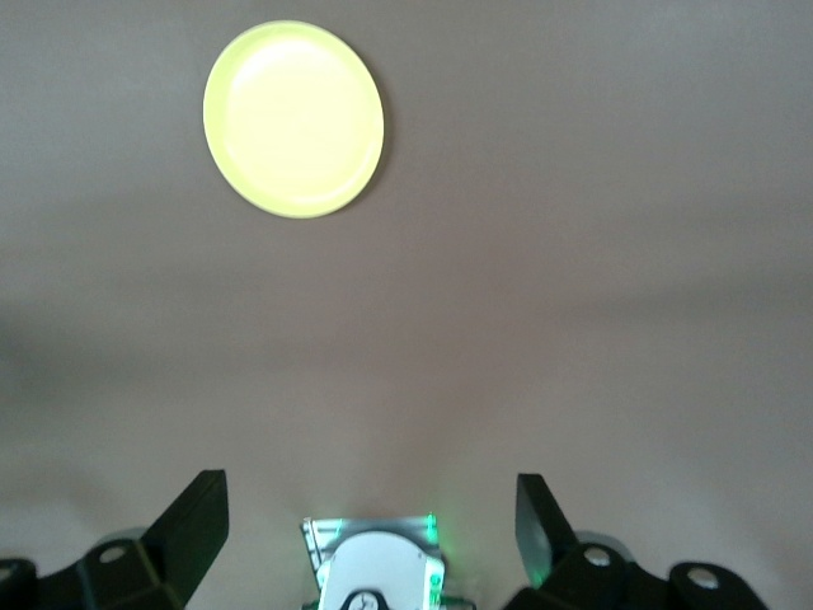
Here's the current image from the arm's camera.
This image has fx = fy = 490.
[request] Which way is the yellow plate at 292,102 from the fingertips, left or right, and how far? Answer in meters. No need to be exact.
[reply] Probably 0.11 meters left.
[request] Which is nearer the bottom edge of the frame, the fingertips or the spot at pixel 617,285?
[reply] The fingertips are nearer the bottom of the frame than the spot at pixel 617,285.
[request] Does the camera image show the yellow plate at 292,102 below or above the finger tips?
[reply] The yellow plate at 292,102 appears above the finger tips in the camera image.
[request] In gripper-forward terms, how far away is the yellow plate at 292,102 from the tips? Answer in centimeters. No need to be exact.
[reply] It's 37 centimeters.
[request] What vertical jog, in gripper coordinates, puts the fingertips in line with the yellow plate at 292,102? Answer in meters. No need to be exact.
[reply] You'd move 0.23 meters up.
